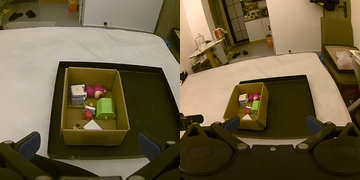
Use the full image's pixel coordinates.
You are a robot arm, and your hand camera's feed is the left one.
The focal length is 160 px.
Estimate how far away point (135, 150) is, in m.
0.390
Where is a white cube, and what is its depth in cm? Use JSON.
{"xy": [78, 90], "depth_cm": 43.6}
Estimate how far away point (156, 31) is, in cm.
168.1
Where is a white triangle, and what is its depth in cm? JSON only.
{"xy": [92, 125], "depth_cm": 39.6}
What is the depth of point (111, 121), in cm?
42.6
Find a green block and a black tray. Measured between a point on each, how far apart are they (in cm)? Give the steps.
Green block: at (106, 108), depth: about 40.7 cm
Black tray: at (151, 106), depth: about 49.1 cm
Gap in the image plane: about 16.1 cm
Depth gap = 49.1 - 40.7 = 8.4 cm
Distance = sqrt(gap in the image plane^2 + depth gap^2) = sqrt(16.1^2 + 8.4^2) = 18.2 cm
